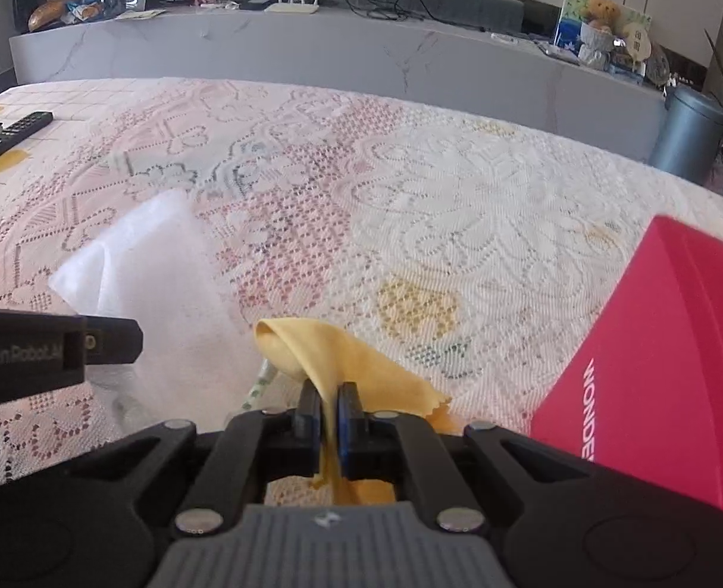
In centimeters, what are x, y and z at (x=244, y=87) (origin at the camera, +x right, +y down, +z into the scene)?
(-13.4, -24.2, 47.1)

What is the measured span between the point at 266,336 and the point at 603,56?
5.778 feet

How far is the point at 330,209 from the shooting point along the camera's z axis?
0.298 m

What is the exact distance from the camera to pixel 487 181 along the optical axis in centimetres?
35.0

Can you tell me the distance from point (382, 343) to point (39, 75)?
2.439 metres

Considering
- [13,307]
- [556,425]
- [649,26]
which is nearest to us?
[556,425]

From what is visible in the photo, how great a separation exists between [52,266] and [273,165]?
0.181 m

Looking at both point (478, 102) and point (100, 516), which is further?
point (478, 102)

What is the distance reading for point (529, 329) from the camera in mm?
239

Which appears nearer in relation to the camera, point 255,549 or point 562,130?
point 255,549

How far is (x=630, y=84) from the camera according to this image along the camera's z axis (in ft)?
4.220

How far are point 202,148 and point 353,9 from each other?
4.793 ft

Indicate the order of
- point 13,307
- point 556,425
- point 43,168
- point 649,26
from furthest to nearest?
point 649,26 > point 43,168 > point 13,307 > point 556,425

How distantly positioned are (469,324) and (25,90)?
71.4cm

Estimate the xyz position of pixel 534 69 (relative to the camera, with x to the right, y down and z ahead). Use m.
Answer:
(0.618, -0.776, 1.342)

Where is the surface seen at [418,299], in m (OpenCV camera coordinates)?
(0.032, 0.003, 0.247)

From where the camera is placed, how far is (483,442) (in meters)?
0.083

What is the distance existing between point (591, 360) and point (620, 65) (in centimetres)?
174.6

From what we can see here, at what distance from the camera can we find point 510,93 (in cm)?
142.2

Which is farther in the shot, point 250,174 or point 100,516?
point 250,174

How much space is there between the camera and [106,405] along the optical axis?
176 millimetres

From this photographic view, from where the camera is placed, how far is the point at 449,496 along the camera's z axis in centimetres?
6.4

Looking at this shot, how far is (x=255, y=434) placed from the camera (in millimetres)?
82
